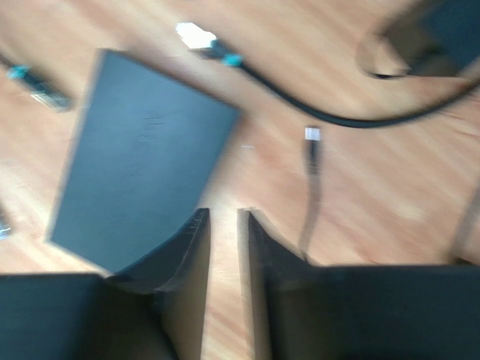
- Is the blue-banded plug at (43, 93) leftward or rightward of the gripper? Reply in plain English.
- Left, judging by the image.
- How far does the arm still need to advance before the fingertips are even with the blue-banded plug at (43, 93) (cm)? Reply in plain English.
- About 12.8 cm along the axis.
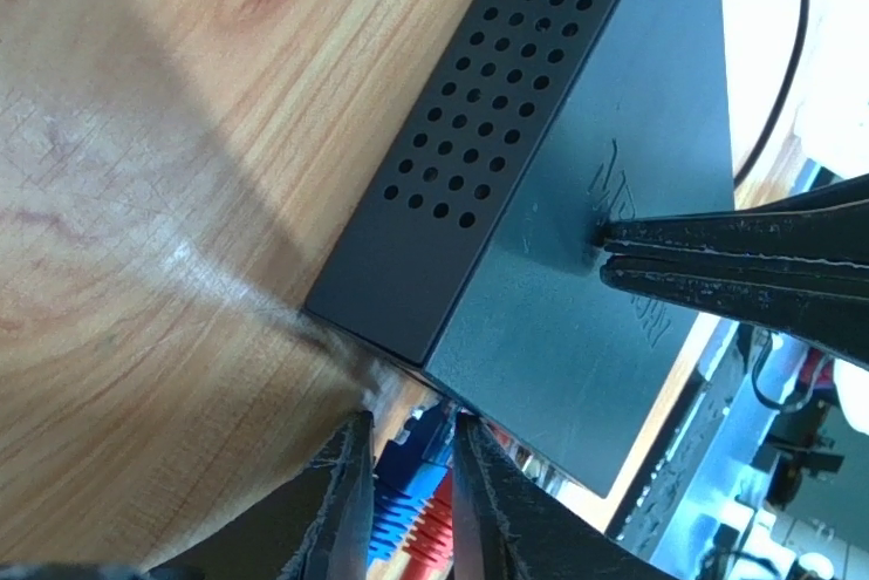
- Is the black box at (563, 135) leftward or rightward of the gripper? Reply in plain English.
- Right, judging by the image.
- How far does the arm still need to advance before the fingertips are even with the black box (cm)? Reply in plain English.
- About 2.2 cm along the axis.
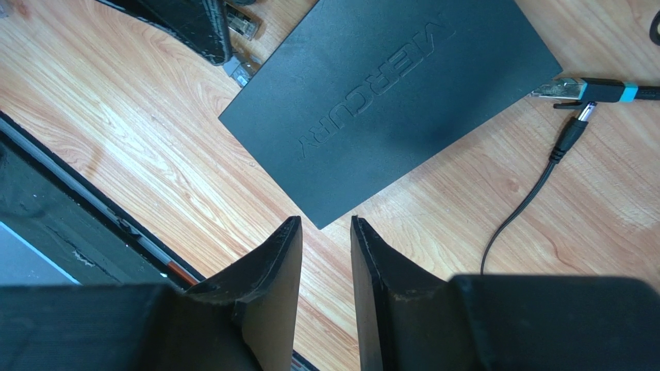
- Is the blue-banded plug at (585, 89) leftward or rightward of the gripper? Reply in plain English.
- Right, judging by the image.
- How far does the arm still need to advance before the fingertips are even with the blue-banded plug at (585, 89) (cm)? Reply in plain English.
- About 5.8 cm along the axis.
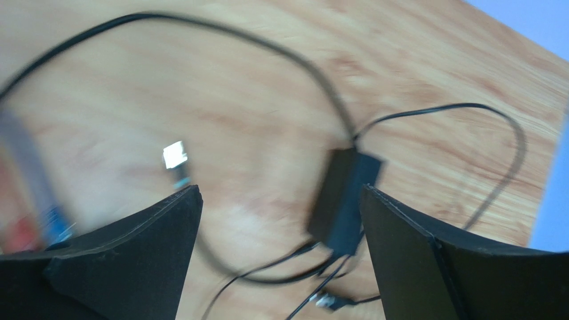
- Is the black power adapter leftward or rightward of the gripper? Reply in plain English.
- Right, judging by the image.
- How far does the arm still need to advance before the fingertips are even with the black power adapter (cm)? Reply in plain English.
- About 5.2 cm along the axis.
